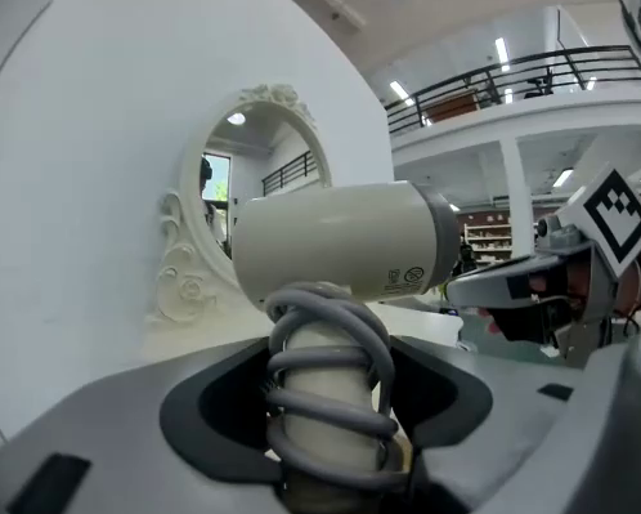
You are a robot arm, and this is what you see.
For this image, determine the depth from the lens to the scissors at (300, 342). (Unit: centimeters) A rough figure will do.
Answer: I can't see the scissors here.
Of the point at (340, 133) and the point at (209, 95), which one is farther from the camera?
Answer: the point at (340, 133)
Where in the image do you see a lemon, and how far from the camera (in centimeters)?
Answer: I can't tell, because I don't see any lemon.
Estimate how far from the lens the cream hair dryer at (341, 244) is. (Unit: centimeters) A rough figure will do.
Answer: 9 cm
